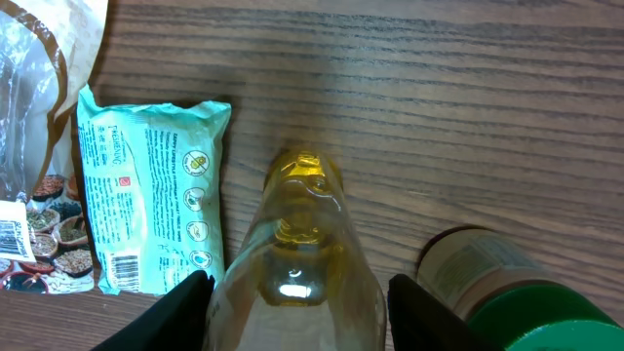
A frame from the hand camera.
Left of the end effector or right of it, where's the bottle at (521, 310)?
Right.
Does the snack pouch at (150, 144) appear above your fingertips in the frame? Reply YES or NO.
YES.
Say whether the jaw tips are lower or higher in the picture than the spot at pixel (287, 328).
Higher.
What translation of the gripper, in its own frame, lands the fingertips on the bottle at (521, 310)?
3.4 in right, then 1.3 in down, then 0.8 in forward.
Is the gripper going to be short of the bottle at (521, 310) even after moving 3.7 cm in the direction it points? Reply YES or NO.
NO.
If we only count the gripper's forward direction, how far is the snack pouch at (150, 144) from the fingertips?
3.0 in.
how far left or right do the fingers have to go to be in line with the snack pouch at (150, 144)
3.1 in left.
